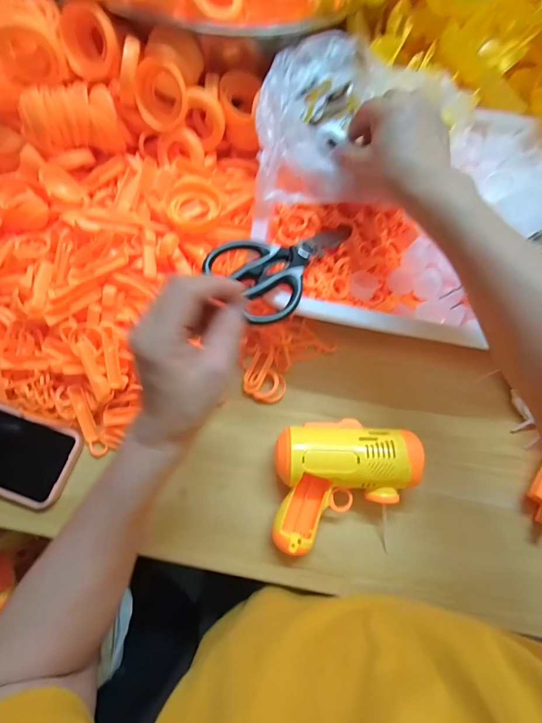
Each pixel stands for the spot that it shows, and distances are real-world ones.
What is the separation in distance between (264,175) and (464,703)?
0.40 metres

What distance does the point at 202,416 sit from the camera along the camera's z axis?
23.4cm

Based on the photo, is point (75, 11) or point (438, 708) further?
point (75, 11)

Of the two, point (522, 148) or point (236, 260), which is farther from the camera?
point (522, 148)

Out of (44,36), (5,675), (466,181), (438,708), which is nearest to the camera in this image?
(438,708)

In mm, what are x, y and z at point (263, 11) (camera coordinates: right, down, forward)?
(-9, -378, 370)

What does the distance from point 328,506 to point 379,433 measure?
8.9 centimetres

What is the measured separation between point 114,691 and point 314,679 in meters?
0.43

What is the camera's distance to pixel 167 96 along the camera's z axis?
372 mm

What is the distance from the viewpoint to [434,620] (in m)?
0.24

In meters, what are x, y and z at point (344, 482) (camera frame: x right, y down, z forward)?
(0.070, 0.116, 0.328)

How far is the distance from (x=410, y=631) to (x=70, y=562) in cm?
23.4

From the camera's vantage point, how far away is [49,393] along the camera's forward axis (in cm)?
36.5

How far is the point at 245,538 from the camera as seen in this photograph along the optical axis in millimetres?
353

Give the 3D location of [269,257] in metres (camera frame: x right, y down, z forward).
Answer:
(-0.001, -0.098, 0.323)

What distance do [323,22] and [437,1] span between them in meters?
0.12

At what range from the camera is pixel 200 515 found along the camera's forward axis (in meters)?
0.35

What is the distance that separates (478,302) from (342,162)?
191 millimetres

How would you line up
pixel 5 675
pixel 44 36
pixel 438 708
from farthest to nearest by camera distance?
pixel 44 36 → pixel 5 675 → pixel 438 708

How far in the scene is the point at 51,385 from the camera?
14.38 inches

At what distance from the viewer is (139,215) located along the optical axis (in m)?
0.37

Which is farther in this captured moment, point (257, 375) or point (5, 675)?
point (257, 375)

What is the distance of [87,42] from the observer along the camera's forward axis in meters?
0.37
